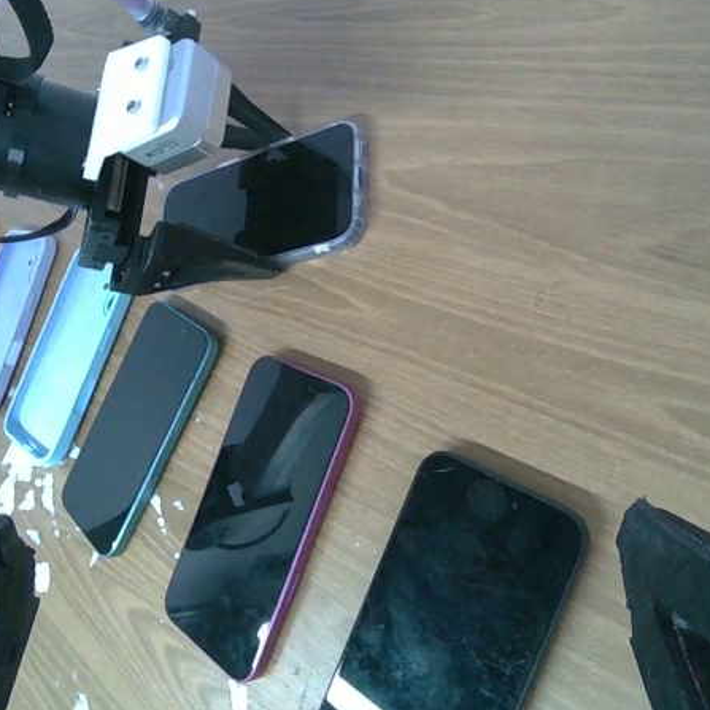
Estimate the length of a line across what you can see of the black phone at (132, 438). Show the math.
Actual span: about 14.5 cm
Opposite edges: (87, 535), (189, 318)
Apparent span = sqrt((189 - 87)^2 + (535 - 318)^2) = 240 px
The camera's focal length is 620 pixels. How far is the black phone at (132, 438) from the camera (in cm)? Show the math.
Distance = focal length * actual span / apparent span = 620 * 14.5 / 240 = 37.5 cm
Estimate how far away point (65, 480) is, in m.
0.412
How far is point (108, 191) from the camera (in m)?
0.282
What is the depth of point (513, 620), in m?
0.222
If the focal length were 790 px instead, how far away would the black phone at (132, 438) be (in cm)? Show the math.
Distance = focal length * actual span / apparent span = 790 * 14.5 / 240 = 47.7 cm
